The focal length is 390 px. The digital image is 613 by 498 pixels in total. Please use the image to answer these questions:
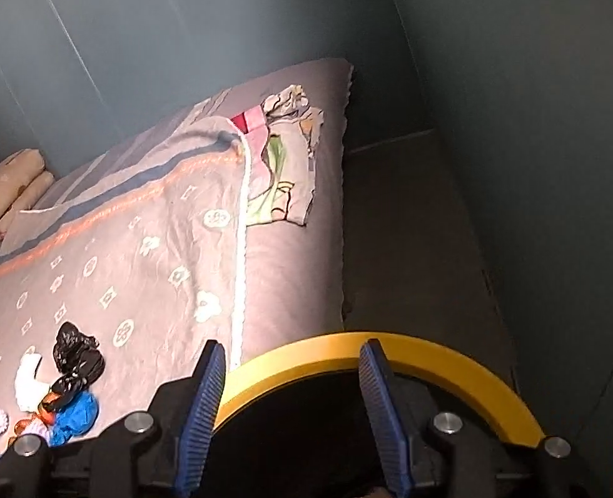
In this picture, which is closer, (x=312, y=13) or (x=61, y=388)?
(x=61, y=388)

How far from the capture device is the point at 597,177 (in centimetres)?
24.4

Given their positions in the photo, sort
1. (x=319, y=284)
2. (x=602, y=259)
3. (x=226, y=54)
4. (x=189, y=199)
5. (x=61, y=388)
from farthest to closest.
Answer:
1. (x=226, y=54)
2. (x=189, y=199)
3. (x=319, y=284)
4. (x=61, y=388)
5. (x=602, y=259)

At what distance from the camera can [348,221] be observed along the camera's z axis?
1.366 metres

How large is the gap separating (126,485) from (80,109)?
2.219 m

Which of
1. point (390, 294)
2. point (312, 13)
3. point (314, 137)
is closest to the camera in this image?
point (314, 137)

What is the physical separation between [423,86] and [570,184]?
1384mm

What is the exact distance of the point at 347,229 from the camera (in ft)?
4.342

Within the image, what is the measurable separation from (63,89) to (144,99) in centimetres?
53.6

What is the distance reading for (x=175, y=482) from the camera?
66 millimetres

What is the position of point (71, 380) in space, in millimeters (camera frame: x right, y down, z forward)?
(-300, 169, 406)

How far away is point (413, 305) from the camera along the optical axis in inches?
38.46

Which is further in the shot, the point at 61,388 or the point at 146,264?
the point at 146,264

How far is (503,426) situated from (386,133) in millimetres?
1662

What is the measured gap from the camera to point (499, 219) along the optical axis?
0.708 metres

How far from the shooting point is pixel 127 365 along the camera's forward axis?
1.487 ft

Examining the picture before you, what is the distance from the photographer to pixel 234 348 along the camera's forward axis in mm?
415

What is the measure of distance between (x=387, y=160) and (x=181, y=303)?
128.1cm

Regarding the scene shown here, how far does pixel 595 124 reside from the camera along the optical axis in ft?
0.727

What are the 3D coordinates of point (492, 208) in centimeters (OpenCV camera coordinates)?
(39.6, -8.7, 74.9)

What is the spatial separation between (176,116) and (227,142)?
1.024 meters

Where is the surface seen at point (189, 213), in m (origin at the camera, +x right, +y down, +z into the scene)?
(-0.198, -0.061, 0.629)
